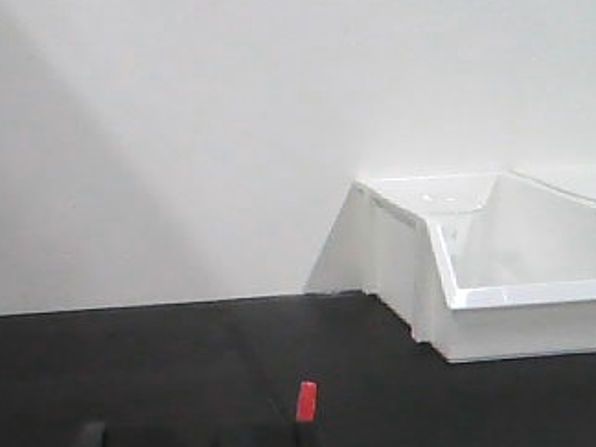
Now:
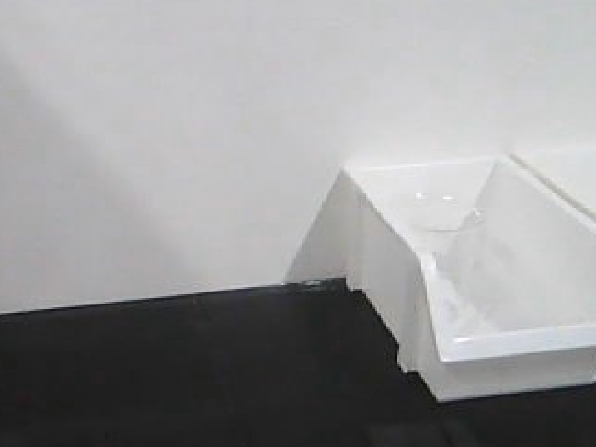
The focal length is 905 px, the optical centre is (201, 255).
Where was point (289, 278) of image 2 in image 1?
[308, 288]
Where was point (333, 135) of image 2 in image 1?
[346, 148]
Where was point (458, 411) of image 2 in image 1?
[469, 368]
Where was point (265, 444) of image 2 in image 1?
[285, 389]
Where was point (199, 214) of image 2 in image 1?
[224, 220]
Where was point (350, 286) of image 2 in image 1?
[365, 291]
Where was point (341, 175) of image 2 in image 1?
[353, 187]
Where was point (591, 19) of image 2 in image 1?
[576, 46]
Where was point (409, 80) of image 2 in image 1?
[413, 97]
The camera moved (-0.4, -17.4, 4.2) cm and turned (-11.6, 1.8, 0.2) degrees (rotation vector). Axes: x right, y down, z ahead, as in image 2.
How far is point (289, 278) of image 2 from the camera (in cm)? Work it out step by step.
Match in image 1: (308, 288)
Lens distortion: small
With the camera's turn undone = (308, 288) rotated by (11.6, -1.8, -0.2) degrees = (280, 103)
Disparity in y = 103 - 278 = -175 px
Pixels from centre = 103 - 255 = -152 px
Depth = (focal length * move down - pixels from centre * move ahead) / disparity = (905 * (-17.4) - (-152) * 4.2) / (-175) = (-15747 - (-638.4)) / (-175) = -15108.6 / (-175) = 86.3 cm
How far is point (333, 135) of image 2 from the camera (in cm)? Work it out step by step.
Match in image 1: (346, 148)
Lens distortion: small
With the camera's turn undone = (346, 148) rotated by (11.6, -1.8, -0.2) degrees = (322, -45)
Disparity in y = -45 - 135 = -180 px
Pixels from centre = -45 - 255 = -300 px
Depth = (focal length * move down - pixels from centre * move ahead) / disparity = (905 * (-17.4) - (-300) * 4.2) / (-180) = (-15747 - (-1260)) / (-180) = -14487 / (-180) = 80.5 cm
